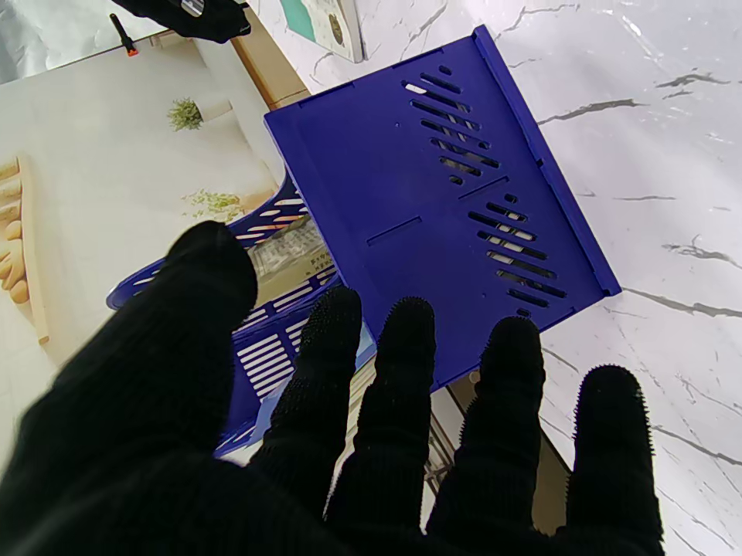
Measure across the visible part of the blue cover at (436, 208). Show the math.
Real size ≈ 12.5 cm
Opposite edges: (335, 260), (549, 151)
Apparent size = √((549 - 335)² + (260 - 151)²) = 240 px
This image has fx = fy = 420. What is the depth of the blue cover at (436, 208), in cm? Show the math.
Depth = focal length · real size / apparent size = 420 · 12.5 / 240 = 21.9 cm
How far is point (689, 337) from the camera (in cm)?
19.2
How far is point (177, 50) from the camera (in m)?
0.973
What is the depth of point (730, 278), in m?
0.161
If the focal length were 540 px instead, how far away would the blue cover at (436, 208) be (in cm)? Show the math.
Depth = focal length · real size / apparent size = 540 · 12.5 / 240 = 28.1 cm
